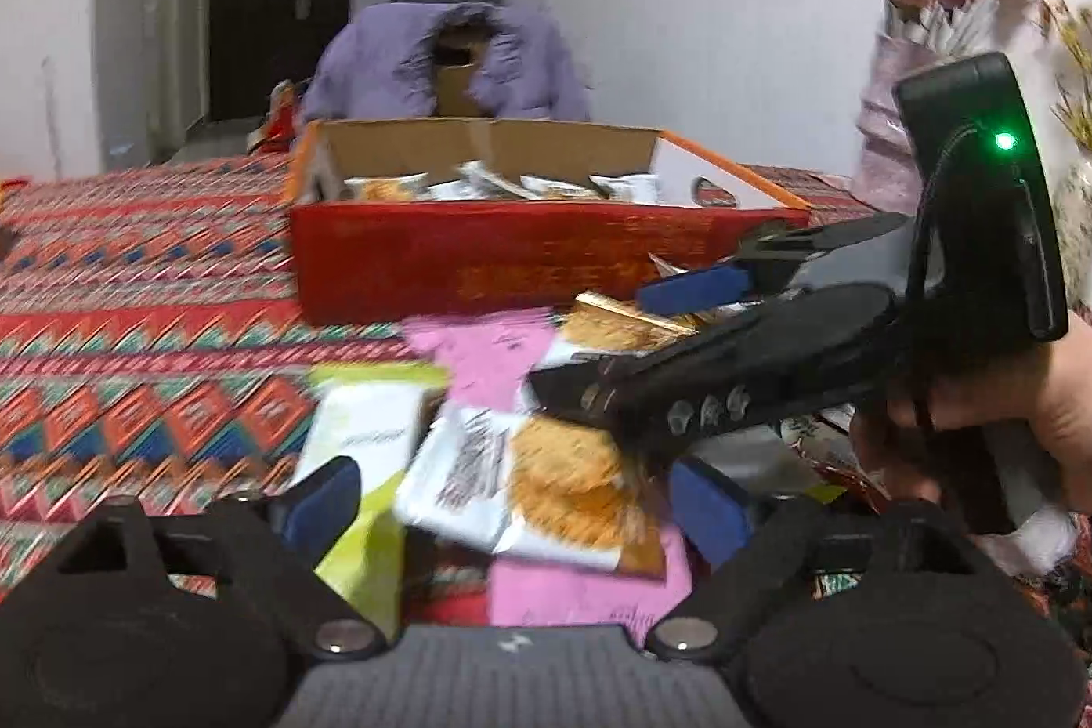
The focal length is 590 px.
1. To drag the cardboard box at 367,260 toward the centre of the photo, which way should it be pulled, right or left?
right
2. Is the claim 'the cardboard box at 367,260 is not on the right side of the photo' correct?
yes
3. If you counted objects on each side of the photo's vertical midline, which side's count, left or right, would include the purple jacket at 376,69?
left
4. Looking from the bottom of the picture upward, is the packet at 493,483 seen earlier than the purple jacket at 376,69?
yes
